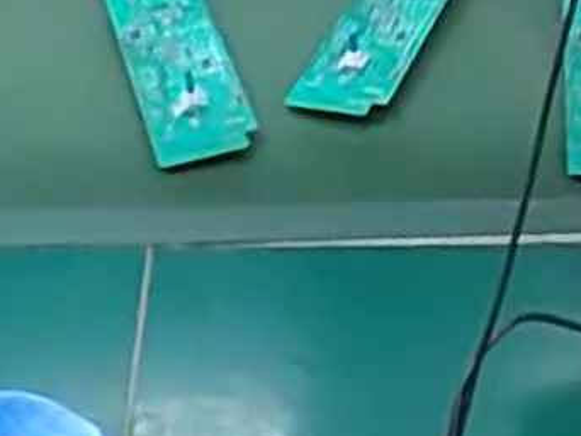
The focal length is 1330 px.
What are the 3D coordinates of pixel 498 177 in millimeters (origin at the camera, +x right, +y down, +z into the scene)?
(154, -30, 982)

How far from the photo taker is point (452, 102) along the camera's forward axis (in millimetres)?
1076

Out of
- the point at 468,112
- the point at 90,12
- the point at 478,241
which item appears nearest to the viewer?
the point at 478,241

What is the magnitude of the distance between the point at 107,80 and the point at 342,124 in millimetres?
210

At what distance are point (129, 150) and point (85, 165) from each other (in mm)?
38

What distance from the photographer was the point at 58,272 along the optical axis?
3.185 ft

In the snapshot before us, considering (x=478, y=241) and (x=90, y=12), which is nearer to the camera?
(x=478, y=241)

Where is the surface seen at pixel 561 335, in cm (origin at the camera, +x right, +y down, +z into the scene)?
(16.9, 7.3, 83.3)

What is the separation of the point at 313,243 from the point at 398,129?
0.155m

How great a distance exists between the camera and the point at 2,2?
1.235m

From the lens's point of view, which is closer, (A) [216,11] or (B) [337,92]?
(B) [337,92]

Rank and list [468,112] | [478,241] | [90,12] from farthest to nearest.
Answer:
[90,12], [468,112], [478,241]

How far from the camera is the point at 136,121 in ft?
3.518

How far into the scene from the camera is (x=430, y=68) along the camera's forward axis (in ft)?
3.673

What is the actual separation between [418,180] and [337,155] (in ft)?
0.231

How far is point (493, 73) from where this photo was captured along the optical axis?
3.614ft

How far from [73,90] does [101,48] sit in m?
0.053

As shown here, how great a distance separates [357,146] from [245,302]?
0.169 meters

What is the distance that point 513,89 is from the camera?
107.2cm

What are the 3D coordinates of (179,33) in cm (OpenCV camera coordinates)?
(-9.6, -16.0, 113.9)

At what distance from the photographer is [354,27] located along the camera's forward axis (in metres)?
1.134

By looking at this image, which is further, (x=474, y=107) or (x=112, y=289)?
(x=474, y=107)

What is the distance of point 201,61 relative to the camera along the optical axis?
1099mm
